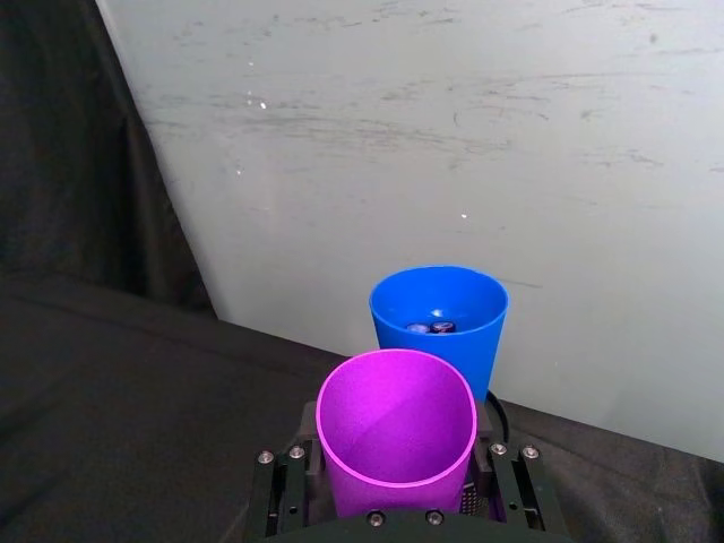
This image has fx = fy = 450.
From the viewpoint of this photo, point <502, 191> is 22 inches away.
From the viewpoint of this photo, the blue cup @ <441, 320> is 10 inches away.
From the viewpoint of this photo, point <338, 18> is 22 inches away.
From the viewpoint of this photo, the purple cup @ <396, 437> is 7 inches away.
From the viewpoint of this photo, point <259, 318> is 39 inches away.
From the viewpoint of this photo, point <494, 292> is 9 inches away.
